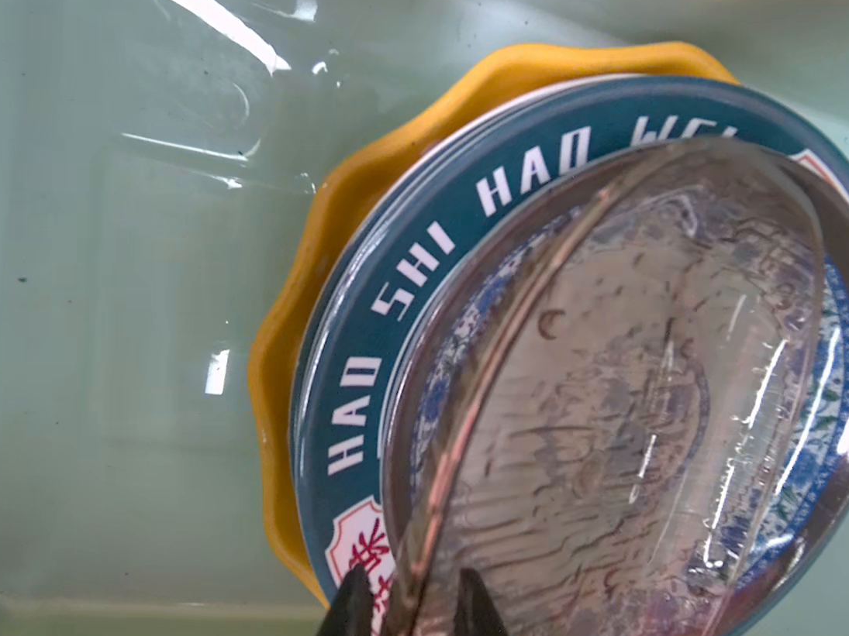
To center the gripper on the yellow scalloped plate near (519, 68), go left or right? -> Right
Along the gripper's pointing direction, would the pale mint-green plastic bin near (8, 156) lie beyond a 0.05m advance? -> Yes
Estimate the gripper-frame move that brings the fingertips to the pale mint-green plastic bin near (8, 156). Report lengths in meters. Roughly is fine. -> Left 0.10m, up 0.06m and forward 0.08m
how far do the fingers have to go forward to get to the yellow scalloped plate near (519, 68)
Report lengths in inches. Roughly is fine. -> 3in
